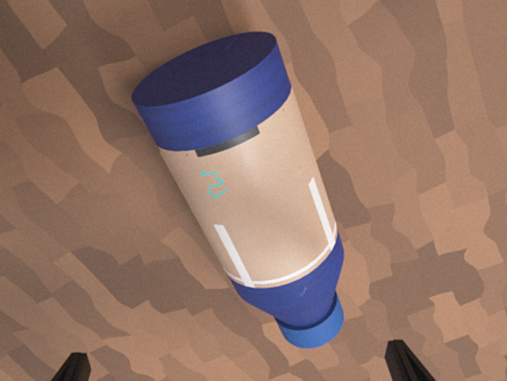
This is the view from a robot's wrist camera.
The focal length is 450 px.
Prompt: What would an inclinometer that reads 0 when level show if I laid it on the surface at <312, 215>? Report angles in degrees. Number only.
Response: 46

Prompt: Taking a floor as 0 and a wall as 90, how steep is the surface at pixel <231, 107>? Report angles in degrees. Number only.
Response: 17

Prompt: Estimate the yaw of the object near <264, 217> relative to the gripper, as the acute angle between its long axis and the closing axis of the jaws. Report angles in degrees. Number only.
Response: 70

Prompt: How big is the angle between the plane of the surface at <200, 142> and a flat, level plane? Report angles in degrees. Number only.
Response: 12

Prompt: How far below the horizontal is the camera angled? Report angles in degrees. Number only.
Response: 56

